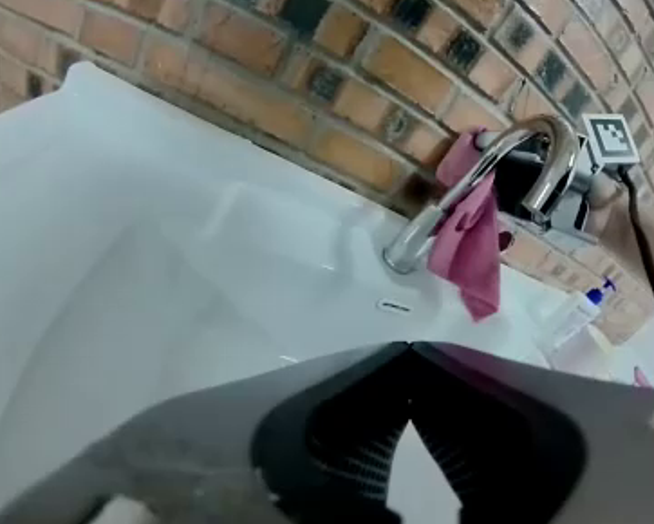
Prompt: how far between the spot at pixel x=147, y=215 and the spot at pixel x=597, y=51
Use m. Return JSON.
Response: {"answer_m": 0.593}

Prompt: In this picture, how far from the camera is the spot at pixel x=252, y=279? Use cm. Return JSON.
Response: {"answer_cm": 28.6}

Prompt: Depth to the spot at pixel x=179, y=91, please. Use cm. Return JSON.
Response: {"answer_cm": 29.0}

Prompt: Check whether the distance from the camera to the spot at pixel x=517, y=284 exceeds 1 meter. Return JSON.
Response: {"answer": false}

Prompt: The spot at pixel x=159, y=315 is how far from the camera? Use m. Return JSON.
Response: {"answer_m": 0.236}

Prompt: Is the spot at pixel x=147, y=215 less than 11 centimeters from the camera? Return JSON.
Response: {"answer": false}

